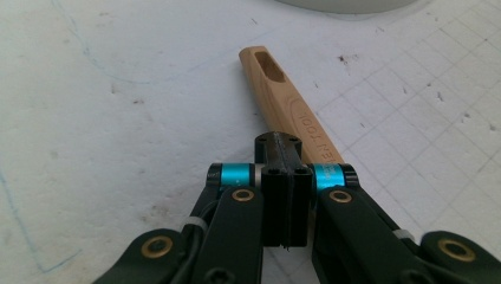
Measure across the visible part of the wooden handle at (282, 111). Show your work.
Actual size: about 1.8 cm
Endpoints: (267, 123), (301, 99)
Apparent size = sqrt((301 - 267)^2 + (123 - 99)^2) = 42 px
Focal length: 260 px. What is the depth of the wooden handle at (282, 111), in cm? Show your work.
Distance = focal length * actual size / apparent size = 260 * 1.8 / 42 = 11.1 cm
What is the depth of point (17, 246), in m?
0.094
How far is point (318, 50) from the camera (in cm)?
15.0
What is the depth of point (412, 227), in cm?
11.1
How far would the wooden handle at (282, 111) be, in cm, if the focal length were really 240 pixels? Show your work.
Distance = focal length * actual size / apparent size = 240 * 1.8 / 42 = 10.3 cm
